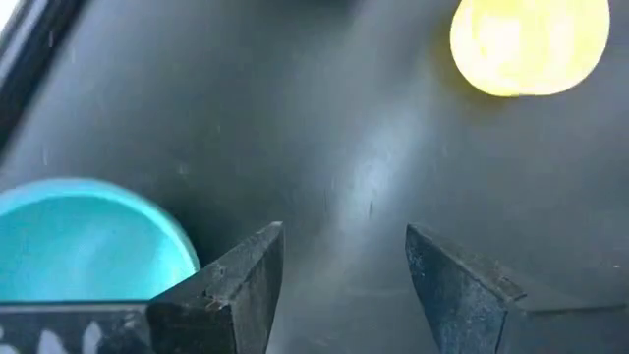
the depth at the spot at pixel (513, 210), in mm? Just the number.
289
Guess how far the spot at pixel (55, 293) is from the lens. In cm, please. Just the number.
22.9
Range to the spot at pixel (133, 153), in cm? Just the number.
26.3
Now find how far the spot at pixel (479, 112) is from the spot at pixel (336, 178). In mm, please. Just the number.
143
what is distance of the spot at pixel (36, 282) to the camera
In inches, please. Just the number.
8.8
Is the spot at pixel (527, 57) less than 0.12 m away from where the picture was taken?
no
